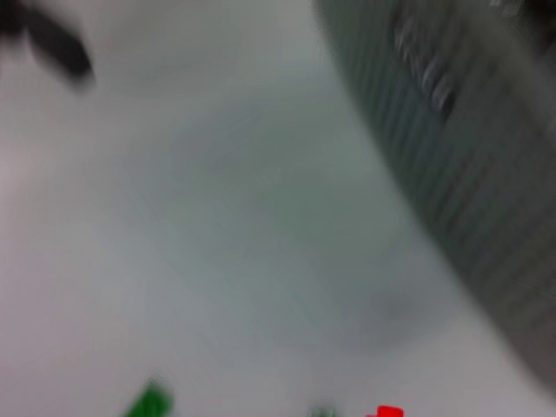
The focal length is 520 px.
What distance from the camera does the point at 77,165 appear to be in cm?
37.2

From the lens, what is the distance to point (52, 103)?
39.3 centimetres

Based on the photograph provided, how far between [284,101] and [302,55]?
4.2 centimetres

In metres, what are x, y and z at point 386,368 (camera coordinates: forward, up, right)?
(0.308, -0.091, 0.060)

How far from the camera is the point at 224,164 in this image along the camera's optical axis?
1.203 ft

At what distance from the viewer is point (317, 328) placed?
31.9cm

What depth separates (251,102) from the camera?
38.5 centimetres

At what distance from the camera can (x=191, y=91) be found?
0.391m

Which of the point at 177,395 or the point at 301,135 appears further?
the point at 301,135

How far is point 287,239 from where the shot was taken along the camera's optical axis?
1.125 ft

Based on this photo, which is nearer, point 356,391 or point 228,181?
point 356,391

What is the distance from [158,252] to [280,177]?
0.312ft

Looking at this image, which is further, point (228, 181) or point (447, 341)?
point (228, 181)

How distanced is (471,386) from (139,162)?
25.6 centimetres

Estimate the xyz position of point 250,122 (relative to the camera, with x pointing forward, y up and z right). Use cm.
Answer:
(37.9, 6.4, -2.3)

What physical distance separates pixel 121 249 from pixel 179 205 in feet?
0.155

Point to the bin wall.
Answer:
(469,174)

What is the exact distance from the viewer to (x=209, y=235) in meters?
0.346
